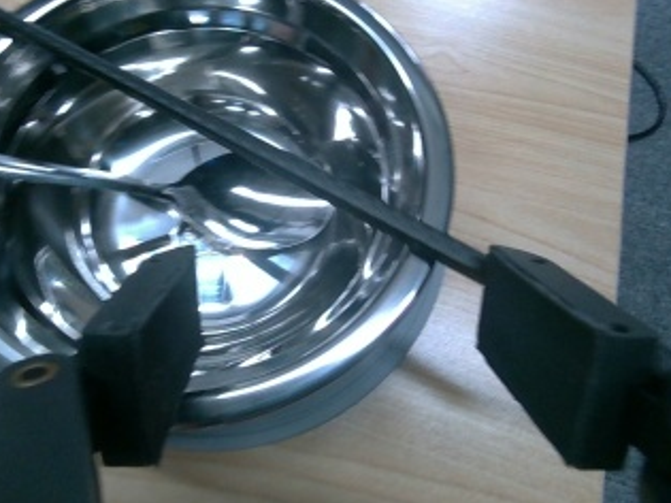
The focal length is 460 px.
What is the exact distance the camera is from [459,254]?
0.098 metres

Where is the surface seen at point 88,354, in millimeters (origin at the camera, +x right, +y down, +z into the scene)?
(-36, 15, 64)

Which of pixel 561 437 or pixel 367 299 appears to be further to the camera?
pixel 367 299

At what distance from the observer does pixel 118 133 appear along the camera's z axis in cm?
15.2

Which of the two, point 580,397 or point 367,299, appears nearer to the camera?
point 580,397

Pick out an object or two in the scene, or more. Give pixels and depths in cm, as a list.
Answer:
- thin black rod (275,156): 10.6 cm
- metal spoon (201,209): 15.0 cm
- shiny steel bowl (169,156): 15.8 cm

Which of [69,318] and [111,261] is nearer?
[69,318]

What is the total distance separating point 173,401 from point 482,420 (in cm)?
10.4

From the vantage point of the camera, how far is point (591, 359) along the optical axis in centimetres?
7.0

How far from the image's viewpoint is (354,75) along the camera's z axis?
5.64 inches

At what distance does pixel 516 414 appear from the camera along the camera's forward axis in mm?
150

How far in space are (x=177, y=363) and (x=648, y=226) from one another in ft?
3.422

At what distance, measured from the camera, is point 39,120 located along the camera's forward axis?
13.3 centimetres

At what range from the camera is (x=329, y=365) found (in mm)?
100

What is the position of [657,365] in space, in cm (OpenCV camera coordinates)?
(4.6, 1.6, 7.0)

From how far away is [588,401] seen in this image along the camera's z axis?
0.235 feet

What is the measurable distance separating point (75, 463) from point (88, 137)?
0.414 ft

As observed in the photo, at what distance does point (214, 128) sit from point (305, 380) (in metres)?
0.062
